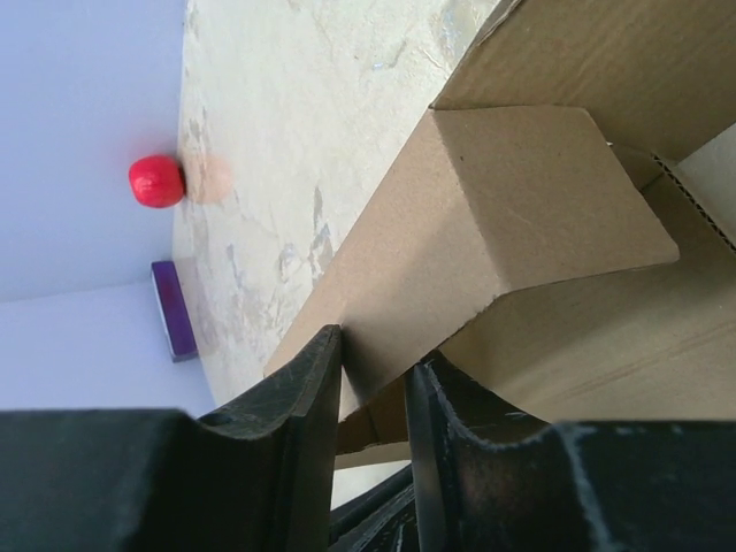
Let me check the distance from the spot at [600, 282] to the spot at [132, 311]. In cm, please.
Around 89 centimeters, point to point.
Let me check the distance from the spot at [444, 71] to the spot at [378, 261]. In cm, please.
Around 13 centimeters, point to point.
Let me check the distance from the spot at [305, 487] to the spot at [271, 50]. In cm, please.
Around 36 centimeters, point to point.
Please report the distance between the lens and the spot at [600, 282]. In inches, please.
Approximately 7 inches.
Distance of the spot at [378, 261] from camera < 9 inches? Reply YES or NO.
YES
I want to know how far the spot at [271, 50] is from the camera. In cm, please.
I'd say 36 centimeters.
